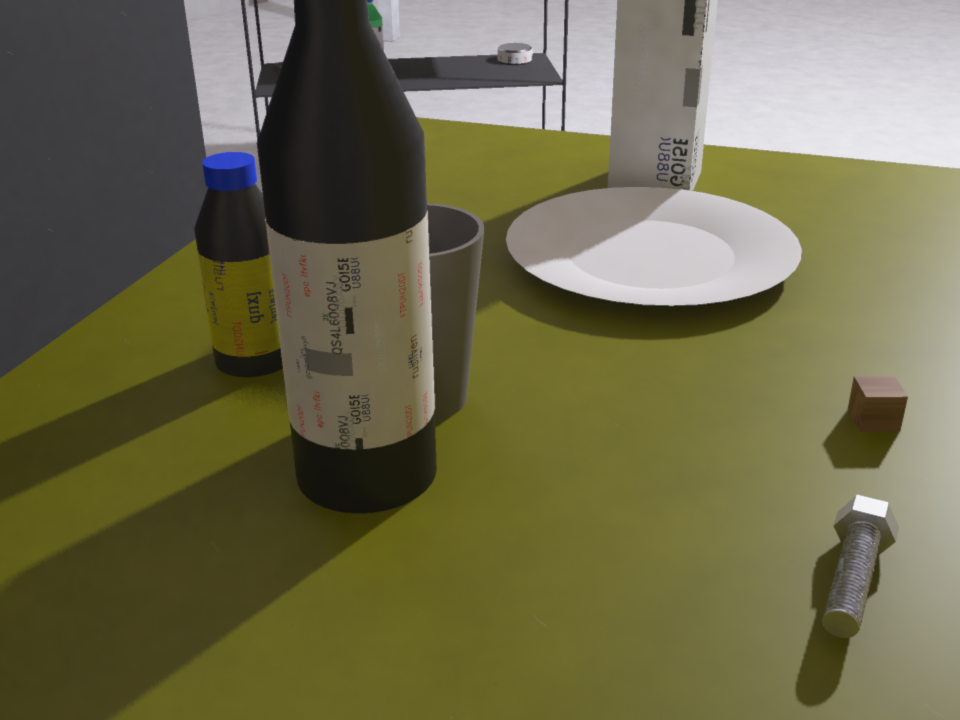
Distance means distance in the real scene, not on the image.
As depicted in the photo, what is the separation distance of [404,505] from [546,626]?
0.11 metres

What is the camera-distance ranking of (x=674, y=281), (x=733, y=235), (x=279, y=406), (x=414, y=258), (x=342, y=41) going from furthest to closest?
(x=733, y=235) > (x=674, y=281) > (x=279, y=406) > (x=414, y=258) > (x=342, y=41)

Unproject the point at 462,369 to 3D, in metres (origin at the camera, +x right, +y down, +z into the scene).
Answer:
(-0.010, 0.005, 0.617)

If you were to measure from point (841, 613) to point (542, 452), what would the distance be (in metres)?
0.19

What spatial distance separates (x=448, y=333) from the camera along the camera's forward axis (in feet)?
1.94

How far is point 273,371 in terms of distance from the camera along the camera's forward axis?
67.3 centimetres

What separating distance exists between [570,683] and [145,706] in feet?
0.58

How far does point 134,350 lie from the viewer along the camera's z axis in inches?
27.56

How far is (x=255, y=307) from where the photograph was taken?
64.7cm

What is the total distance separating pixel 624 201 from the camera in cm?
88.7

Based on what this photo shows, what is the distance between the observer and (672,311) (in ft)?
2.43

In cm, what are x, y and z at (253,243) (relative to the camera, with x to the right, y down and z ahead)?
(-13.3, -6.8, 62.8)

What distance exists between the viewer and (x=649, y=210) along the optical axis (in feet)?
2.88

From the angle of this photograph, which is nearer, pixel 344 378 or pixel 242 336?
pixel 344 378

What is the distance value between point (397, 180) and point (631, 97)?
0.47 m

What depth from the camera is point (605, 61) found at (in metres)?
3.76

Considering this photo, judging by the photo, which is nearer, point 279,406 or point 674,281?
point 279,406

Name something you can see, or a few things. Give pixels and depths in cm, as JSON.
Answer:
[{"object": "block", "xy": [877, 403], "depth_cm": 60.0}, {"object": "plate", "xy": [653, 246], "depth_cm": 82.5}]
